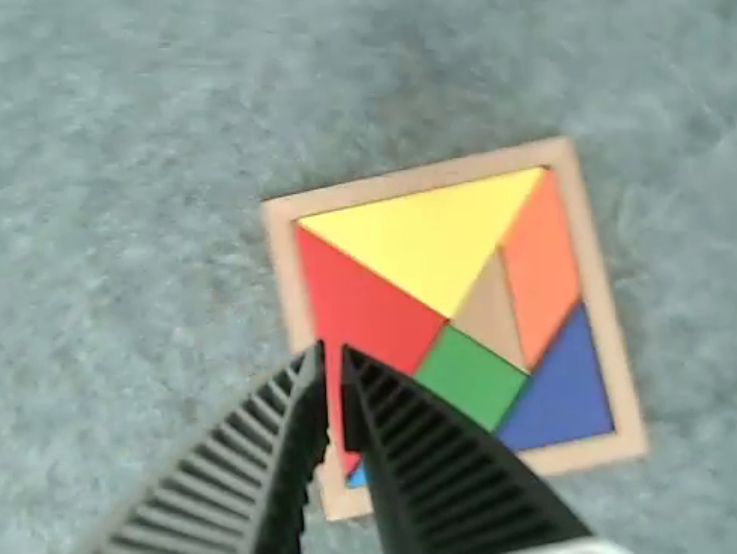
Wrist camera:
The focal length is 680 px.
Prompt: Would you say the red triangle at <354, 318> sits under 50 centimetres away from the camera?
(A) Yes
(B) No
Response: A

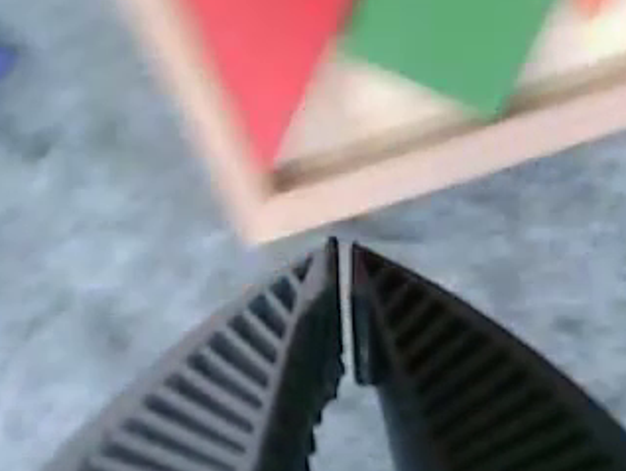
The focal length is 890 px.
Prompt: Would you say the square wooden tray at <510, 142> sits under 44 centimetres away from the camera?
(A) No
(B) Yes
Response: B

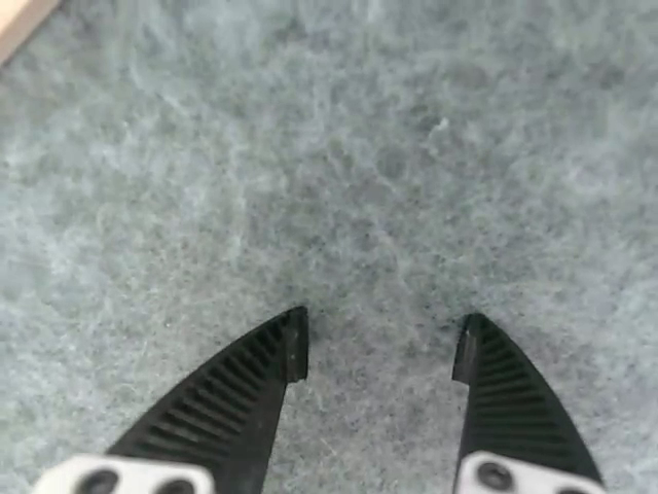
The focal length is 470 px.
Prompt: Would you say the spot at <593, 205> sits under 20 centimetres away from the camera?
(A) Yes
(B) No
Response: A

